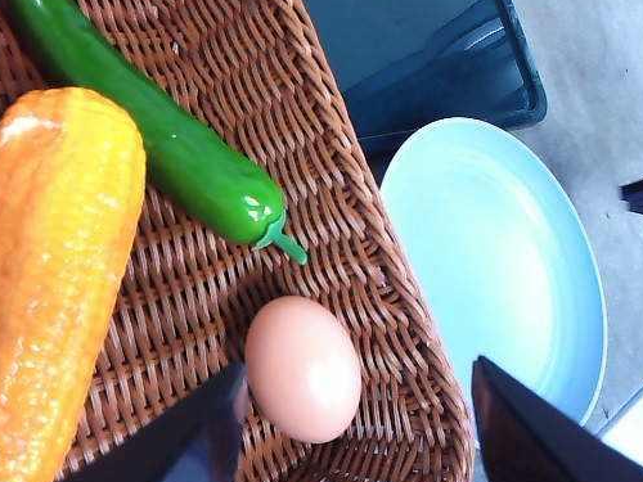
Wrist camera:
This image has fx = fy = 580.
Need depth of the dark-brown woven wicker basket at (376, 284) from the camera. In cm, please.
About 24.7cm.
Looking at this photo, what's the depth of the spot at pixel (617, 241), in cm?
About 47.5cm.
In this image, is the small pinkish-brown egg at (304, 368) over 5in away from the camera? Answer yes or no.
Yes.
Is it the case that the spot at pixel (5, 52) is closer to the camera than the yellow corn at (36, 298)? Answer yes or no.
No.
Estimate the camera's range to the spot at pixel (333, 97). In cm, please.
About 24.7cm.
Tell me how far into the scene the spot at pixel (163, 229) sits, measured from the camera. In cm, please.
About 24.7cm.
